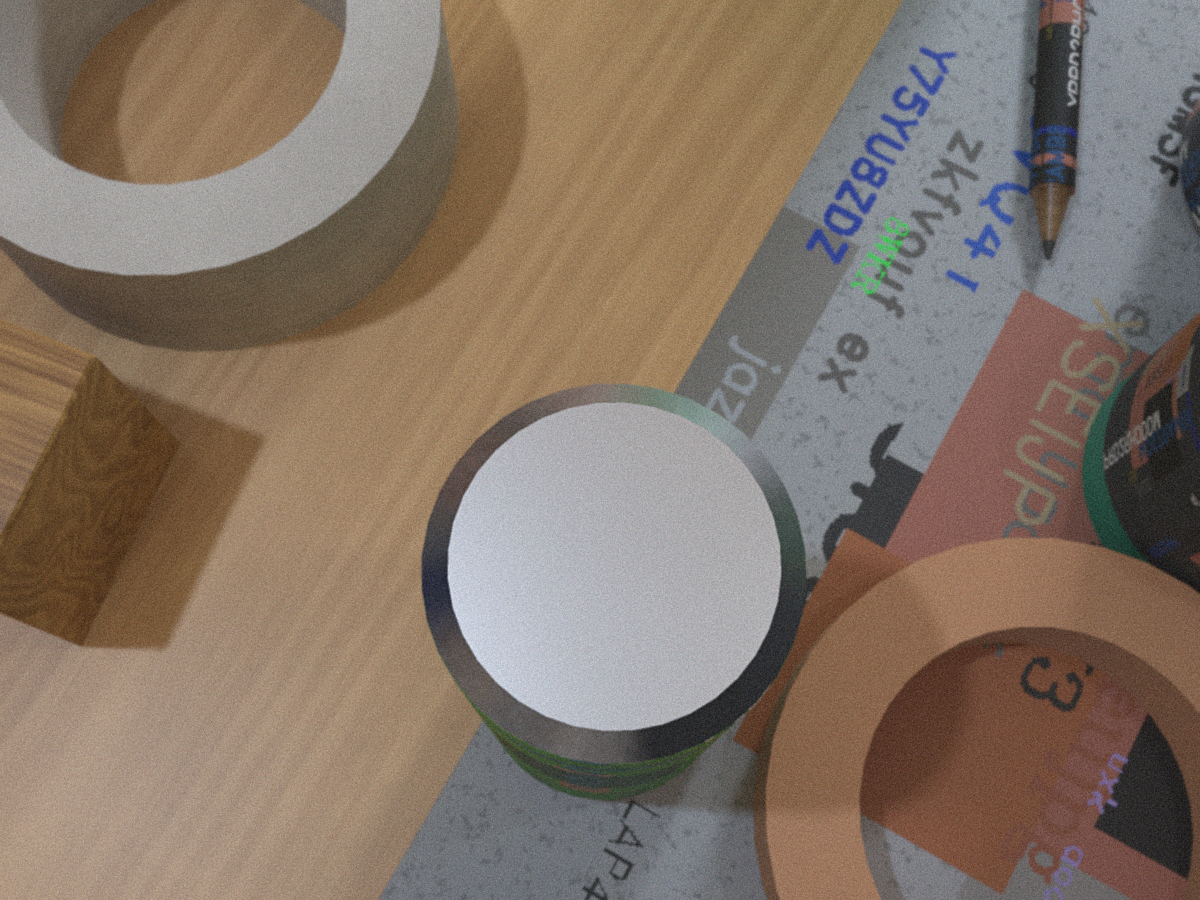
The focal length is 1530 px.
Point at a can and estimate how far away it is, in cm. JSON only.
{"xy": [612, 584], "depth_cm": 20.5}
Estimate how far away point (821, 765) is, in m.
0.308
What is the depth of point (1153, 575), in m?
0.318
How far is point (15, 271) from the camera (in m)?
0.359
